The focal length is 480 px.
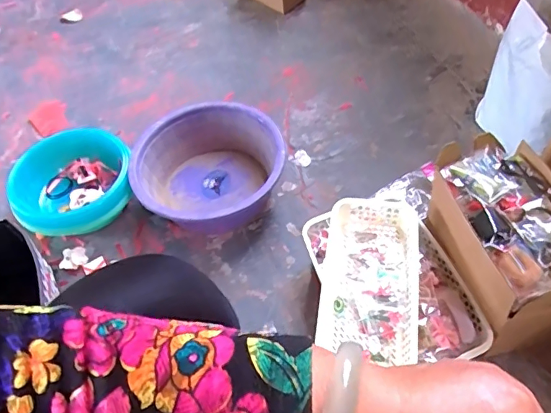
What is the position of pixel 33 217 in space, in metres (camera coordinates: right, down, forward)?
(-0.445, 0.020, 0.873)

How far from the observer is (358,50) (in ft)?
3.884

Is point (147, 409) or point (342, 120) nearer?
point (147, 409)

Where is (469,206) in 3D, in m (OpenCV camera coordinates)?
(0.272, 0.000, 0.666)

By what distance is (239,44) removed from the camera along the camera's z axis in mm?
1281

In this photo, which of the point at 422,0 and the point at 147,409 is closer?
the point at 147,409

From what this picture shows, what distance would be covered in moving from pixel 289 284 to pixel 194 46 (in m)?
0.779

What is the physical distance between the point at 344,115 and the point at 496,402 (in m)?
0.918

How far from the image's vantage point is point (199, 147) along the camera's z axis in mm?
1010

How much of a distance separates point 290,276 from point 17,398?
2.142ft

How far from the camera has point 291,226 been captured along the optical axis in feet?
3.028

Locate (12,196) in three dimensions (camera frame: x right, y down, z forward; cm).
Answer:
(-51.3, -1.9, 92.8)

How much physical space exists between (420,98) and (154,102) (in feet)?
2.090

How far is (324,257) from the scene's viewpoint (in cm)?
74.0

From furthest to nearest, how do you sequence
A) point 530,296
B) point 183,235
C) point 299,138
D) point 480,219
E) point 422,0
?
1. point 422,0
2. point 299,138
3. point 183,235
4. point 480,219
5. point 530,296

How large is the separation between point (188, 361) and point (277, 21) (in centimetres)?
124.0

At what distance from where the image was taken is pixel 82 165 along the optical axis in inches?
39.62

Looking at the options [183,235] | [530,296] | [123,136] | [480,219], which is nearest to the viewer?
[530,296]

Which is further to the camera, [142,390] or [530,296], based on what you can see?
[530,296]

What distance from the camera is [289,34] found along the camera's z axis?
1310 mm

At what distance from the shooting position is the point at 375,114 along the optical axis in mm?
1073

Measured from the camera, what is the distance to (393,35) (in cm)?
127.2

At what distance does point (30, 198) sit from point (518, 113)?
38.29 inches
